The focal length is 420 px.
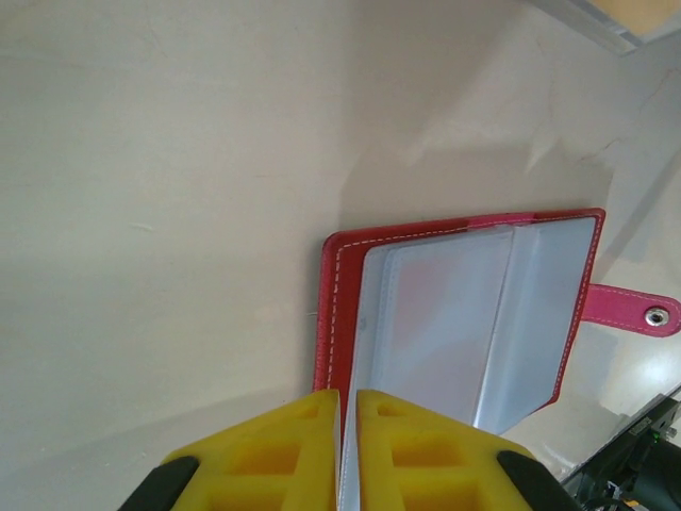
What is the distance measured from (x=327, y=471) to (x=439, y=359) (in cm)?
8.9

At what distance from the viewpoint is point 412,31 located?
0.348 ft

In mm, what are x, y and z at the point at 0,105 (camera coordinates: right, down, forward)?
(-52, -23, 64)

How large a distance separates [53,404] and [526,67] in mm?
159

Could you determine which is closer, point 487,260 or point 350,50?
point 350,50

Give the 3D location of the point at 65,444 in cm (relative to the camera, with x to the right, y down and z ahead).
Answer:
(-5.6, 3.8, 8.4)

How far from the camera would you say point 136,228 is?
8.0 cm

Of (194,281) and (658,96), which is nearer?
(194,281)

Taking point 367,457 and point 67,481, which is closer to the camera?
point 367,457

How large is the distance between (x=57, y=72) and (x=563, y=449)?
1.075ft

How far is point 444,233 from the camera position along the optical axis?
0.130 m

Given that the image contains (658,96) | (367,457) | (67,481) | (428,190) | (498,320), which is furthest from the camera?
(658,96)

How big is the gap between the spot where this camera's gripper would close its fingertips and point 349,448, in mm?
41

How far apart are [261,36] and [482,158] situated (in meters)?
0.083

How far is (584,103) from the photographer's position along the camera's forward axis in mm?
167

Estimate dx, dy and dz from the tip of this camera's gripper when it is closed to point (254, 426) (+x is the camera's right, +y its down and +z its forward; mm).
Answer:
(-17, -4, -19)

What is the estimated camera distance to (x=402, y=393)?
0.440 feet

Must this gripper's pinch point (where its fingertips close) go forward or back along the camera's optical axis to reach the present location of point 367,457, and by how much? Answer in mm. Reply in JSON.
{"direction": "back", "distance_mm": 30}

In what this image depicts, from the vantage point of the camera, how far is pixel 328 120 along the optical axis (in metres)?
0.099

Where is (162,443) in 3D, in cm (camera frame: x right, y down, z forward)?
(-4.2, 4.4, 9.7)

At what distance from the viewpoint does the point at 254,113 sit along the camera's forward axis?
88mm

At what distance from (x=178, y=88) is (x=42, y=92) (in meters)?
0.021

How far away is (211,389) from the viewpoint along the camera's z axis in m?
0.100

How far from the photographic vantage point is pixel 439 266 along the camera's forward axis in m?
0.127

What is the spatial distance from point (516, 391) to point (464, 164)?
0.110 metres

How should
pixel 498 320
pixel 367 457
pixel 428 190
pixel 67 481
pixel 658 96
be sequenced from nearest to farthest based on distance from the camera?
pixel 367 457
pixel 67 481
pixel 428 190
pixel 498 320
pixel 658 96

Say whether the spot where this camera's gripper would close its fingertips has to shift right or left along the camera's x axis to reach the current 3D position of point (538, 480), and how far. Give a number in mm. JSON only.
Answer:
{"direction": "right", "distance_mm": 26}
